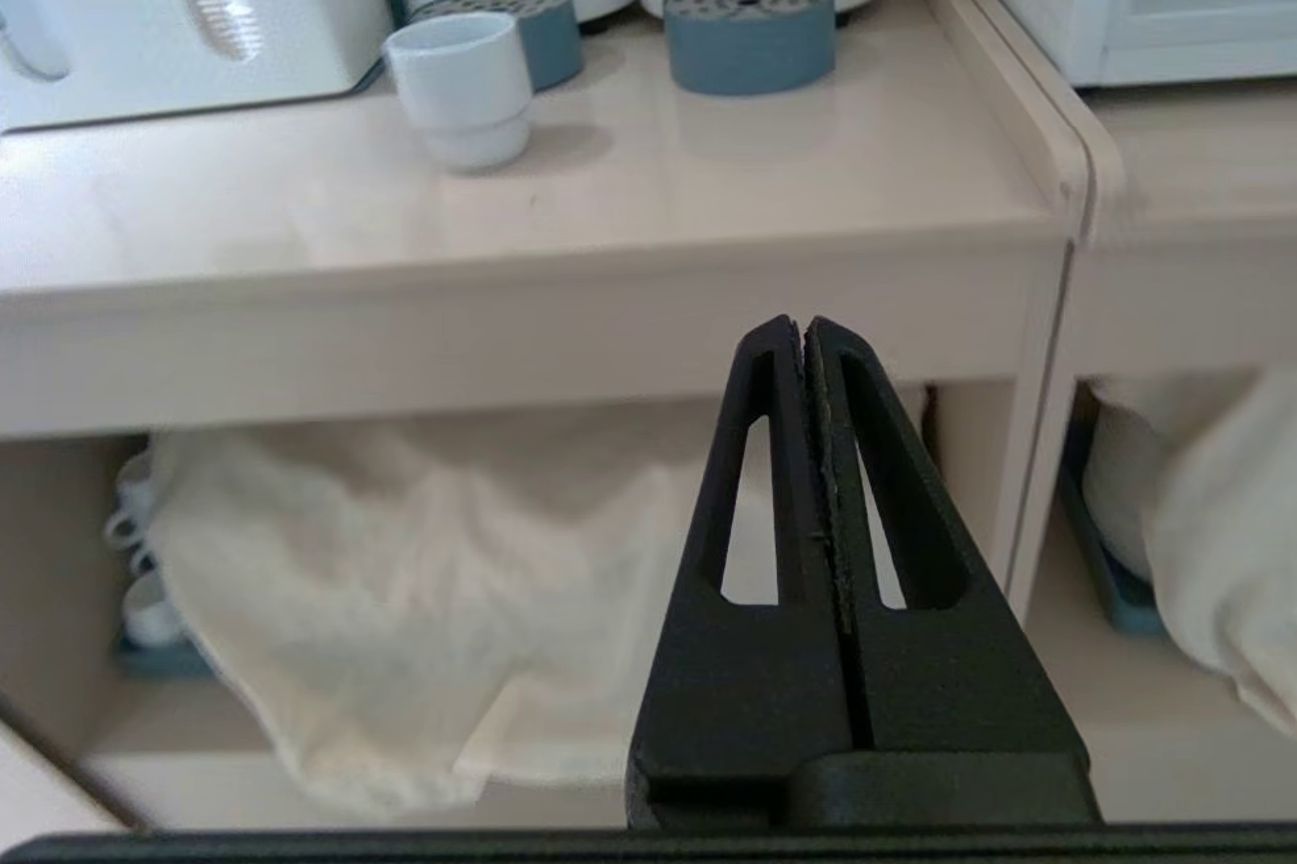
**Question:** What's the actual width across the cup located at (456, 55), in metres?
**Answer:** Around 0.072 metres.

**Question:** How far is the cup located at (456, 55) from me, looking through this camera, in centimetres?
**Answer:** Around 46.2 centimetres.

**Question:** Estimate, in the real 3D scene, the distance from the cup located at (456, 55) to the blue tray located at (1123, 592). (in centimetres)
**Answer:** Around 70.3 centimetres.

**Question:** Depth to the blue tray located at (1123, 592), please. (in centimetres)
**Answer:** Around 78.2 centimetres.

